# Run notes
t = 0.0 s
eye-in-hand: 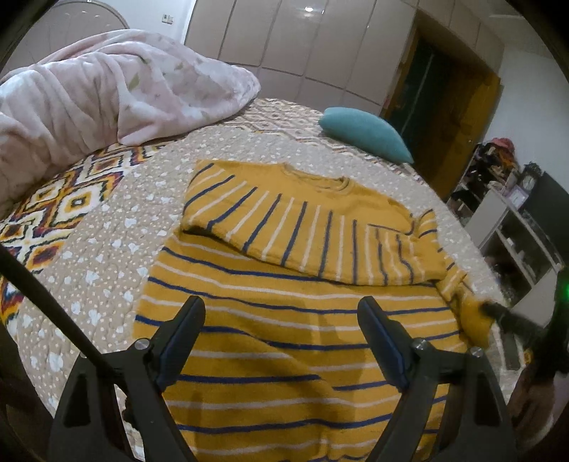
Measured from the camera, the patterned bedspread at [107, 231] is 0.207 meters away.
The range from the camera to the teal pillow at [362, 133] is 0.757 meters.
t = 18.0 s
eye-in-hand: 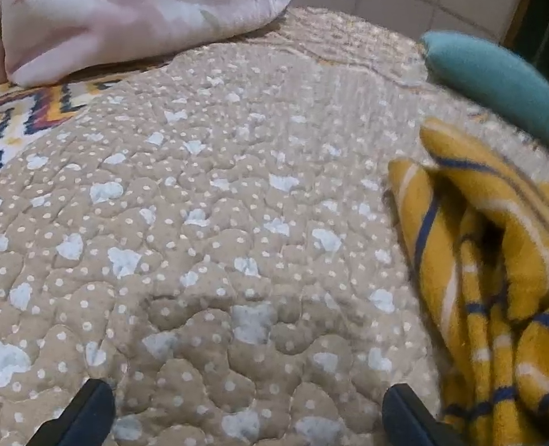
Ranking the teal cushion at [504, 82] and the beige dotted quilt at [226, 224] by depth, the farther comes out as the teal cushion.
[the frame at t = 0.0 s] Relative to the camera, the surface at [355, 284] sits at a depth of 0.245 meters.
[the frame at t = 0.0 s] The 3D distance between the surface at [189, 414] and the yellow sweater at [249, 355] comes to 0.068 meters.
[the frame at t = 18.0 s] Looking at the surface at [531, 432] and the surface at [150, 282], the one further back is the surface at [150, 282].
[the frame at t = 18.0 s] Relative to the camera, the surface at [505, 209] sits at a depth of 0.125 meters.
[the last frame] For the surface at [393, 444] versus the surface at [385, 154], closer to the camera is the surface at [393, 444].
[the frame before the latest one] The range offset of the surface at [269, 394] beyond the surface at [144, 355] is 0.074 meters.
